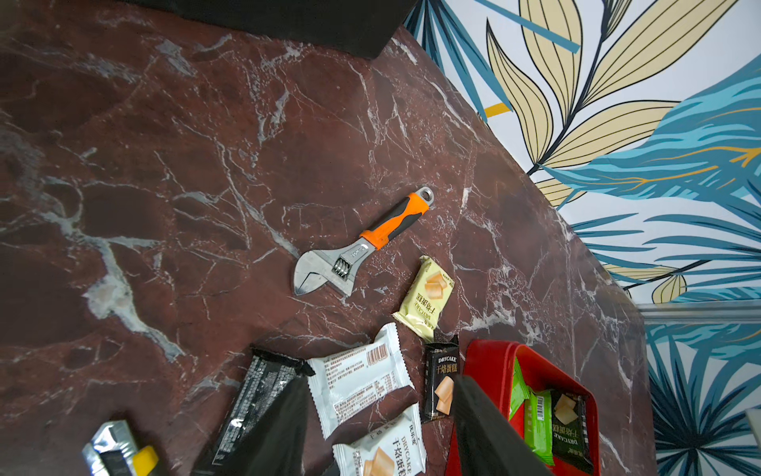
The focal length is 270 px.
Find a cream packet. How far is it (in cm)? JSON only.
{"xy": [429, 293], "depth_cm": 29.1}
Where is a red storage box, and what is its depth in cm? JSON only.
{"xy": [490, 357], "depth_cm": 29.4}
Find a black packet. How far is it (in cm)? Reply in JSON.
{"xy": [273, 369], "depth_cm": 19.3}
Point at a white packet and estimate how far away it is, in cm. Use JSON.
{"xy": [389, 453], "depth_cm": 23.0}
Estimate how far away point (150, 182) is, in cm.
19.4
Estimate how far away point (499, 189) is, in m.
0.442
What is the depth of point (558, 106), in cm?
42.9
